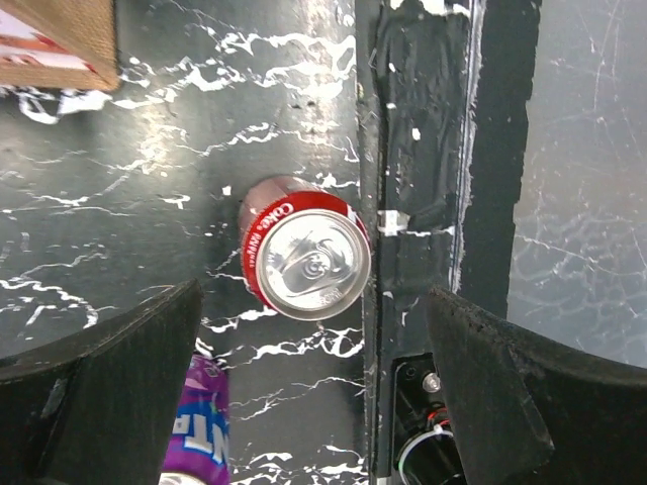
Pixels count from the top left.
Operator: Would the gripper have to move left or right to meet the purple beverage can at column 198, row 447?
Robot: Left
